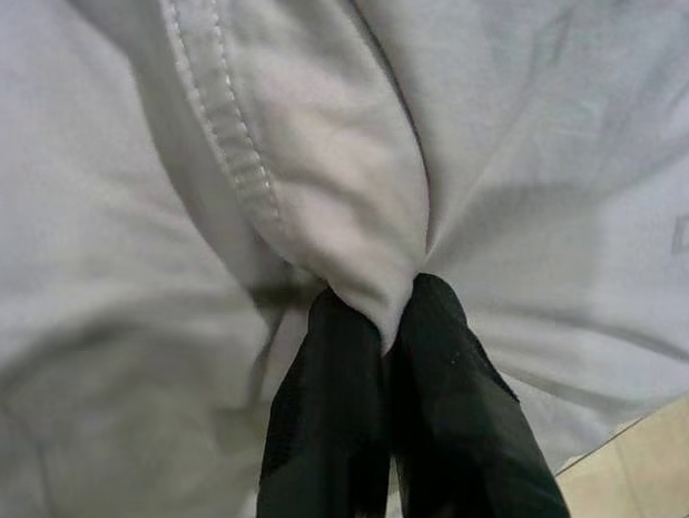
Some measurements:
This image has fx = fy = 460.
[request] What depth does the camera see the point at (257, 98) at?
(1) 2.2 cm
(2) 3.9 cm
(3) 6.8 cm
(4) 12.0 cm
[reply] 3
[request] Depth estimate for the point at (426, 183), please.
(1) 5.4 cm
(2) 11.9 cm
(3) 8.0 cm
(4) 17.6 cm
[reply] 3
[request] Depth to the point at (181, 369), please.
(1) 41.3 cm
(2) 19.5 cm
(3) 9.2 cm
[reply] 3
